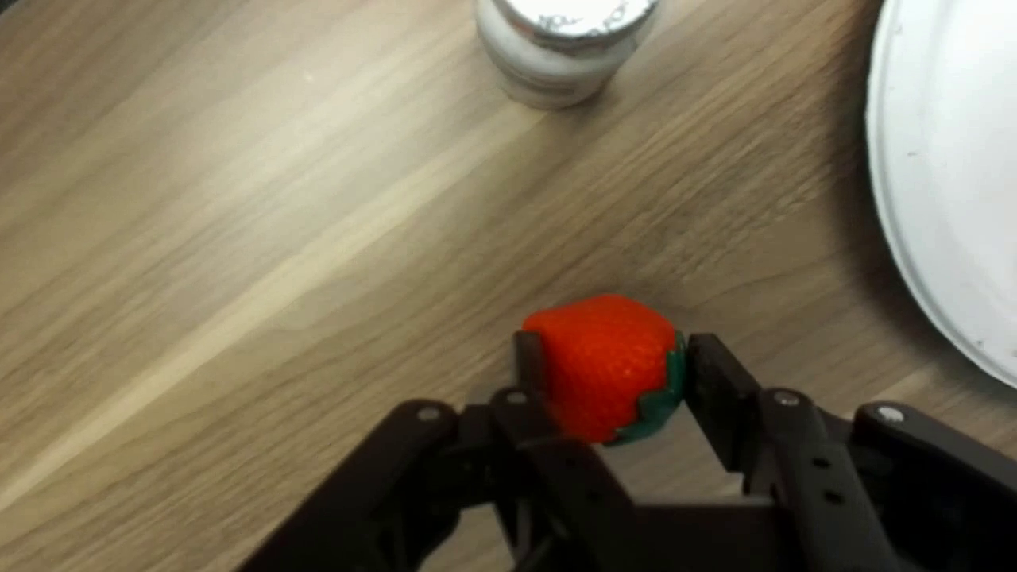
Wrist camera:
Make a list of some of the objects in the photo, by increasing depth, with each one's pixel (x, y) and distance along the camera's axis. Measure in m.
1. white bottle: [547, 54]; 0.126 m
2. white plate: [941, 110]; 0.192 m

